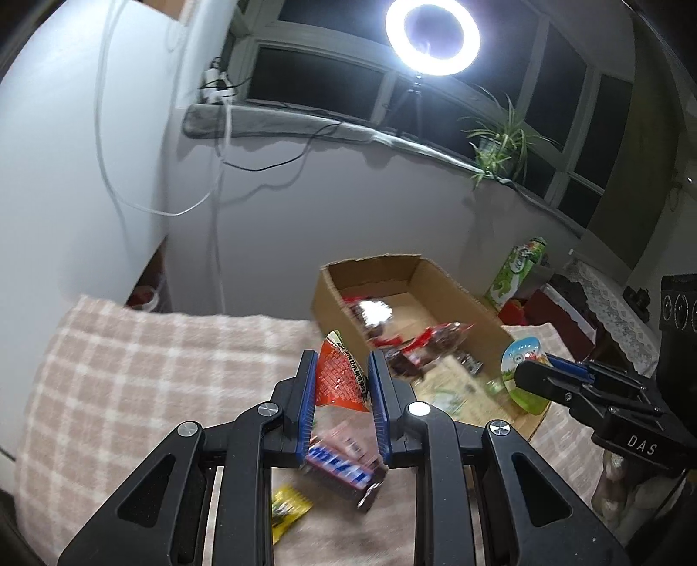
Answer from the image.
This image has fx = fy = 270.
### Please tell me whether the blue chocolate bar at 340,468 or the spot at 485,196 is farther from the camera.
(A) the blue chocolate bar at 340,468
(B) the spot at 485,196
(B)

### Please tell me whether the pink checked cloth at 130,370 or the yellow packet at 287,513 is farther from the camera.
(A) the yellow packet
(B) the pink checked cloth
(B)

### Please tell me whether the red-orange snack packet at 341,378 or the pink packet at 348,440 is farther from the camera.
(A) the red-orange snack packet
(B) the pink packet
(B)

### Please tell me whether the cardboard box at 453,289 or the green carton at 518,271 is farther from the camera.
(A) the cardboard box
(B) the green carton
(B)

